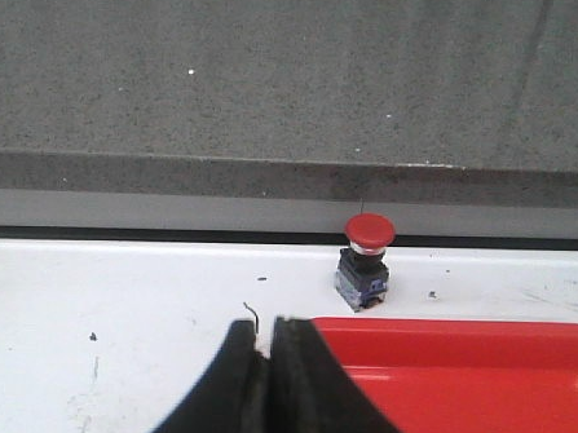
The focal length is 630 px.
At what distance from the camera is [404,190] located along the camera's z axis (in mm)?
546

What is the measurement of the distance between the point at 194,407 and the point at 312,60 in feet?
2.03

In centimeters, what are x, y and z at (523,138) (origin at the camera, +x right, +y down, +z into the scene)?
(20.7, -6.9, 56.9)

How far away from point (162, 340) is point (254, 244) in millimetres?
135

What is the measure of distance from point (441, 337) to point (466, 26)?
441 millimetres

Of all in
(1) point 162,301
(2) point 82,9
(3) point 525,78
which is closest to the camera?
(1) point 162,301

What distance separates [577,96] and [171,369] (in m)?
0.47

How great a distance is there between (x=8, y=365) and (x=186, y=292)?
0.14m

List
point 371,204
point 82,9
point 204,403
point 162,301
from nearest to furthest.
point 204,403 → point 162,301 → point 371,204 → point 82,9

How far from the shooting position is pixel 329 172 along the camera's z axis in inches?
20.95

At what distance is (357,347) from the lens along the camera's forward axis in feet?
1.55

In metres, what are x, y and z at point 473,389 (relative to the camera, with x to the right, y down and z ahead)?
(0.135, 0.127, 0.469)

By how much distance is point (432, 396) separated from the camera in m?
0.46

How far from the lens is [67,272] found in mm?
544

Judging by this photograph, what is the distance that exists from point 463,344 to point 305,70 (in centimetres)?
32.3

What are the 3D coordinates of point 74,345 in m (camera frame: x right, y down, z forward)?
(-0.164, 0.099, 0.483)

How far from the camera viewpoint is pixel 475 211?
573 millimetres

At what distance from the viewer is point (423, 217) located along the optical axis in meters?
0.58

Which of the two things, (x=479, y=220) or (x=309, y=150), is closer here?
(x=309, y=150)

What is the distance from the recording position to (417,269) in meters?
0.57

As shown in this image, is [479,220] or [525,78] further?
[525,78]

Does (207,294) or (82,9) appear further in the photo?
(82,9)

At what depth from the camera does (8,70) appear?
2.028 feet
